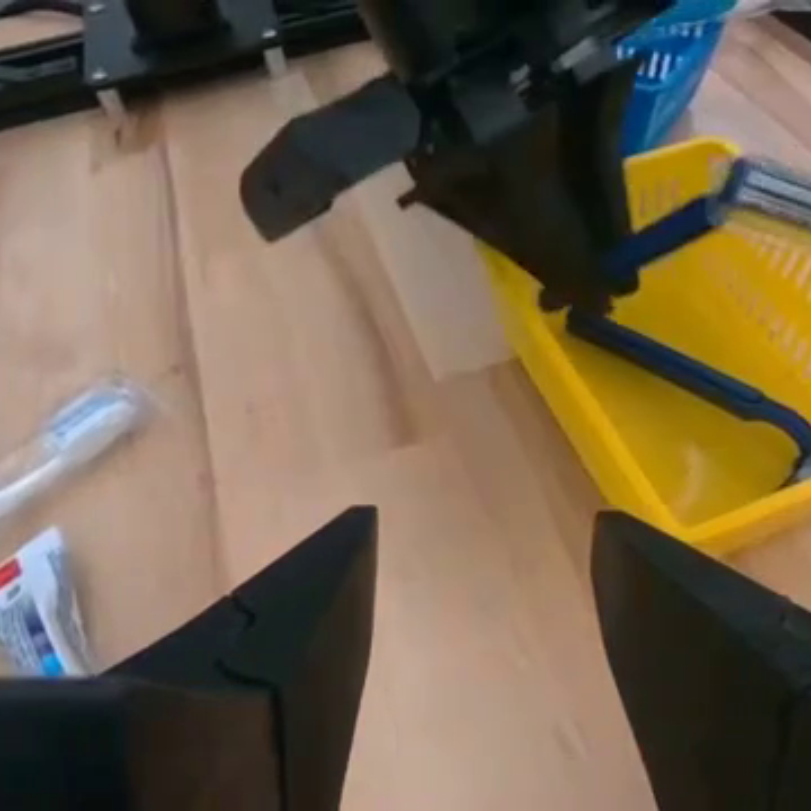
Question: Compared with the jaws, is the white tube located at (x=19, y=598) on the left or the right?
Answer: Left, judging by the image.

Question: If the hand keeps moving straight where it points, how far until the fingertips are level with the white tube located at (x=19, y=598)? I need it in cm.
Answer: About 9.9 centimetres.

